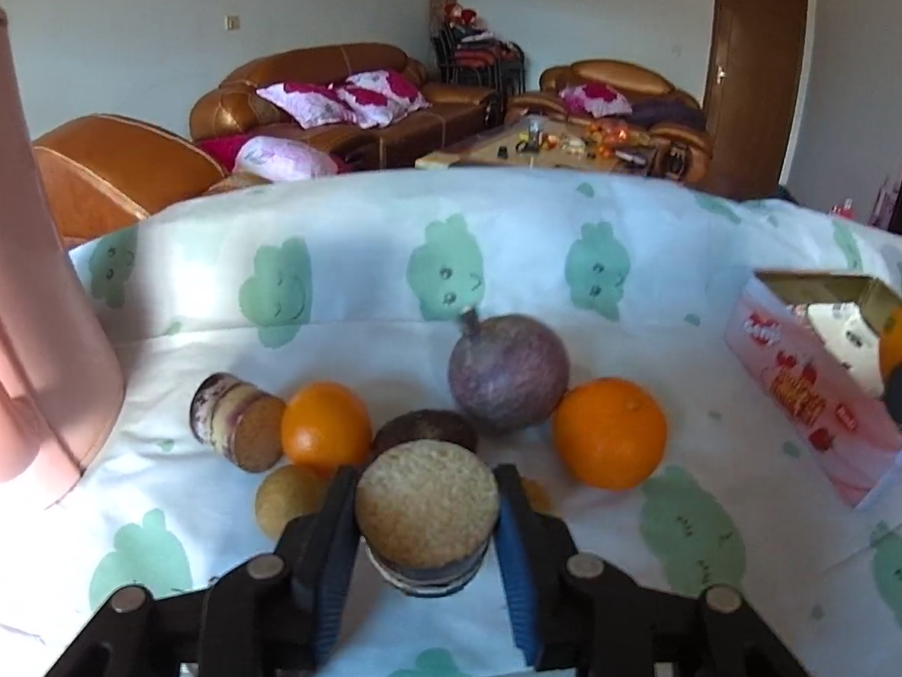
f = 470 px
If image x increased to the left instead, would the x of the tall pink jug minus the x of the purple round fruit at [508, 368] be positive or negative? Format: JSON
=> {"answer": "positive"}
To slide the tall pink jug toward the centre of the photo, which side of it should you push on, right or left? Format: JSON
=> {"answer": "left"}
